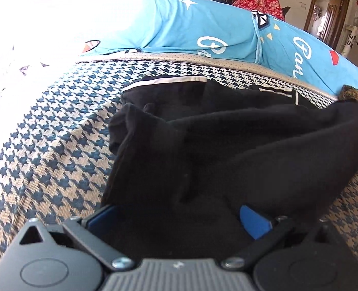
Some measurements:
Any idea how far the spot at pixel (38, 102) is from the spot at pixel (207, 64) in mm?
The distance of the spot at pixel (38, 102) from the spot at pixel (207, 64) is about 375mm.
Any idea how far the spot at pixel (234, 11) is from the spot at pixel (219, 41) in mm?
The distance of the spot at pixel (234, 11) from the spot at pixel (219, 41) is about 107mm.
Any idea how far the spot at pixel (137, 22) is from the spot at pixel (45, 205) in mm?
The distance of the spot at pixel (137, 22) from the spot at pixel (45, 205) is about 447mm.
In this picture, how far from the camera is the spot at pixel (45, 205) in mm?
The spot at pixel (45, 205) sits 146mm from the camera.
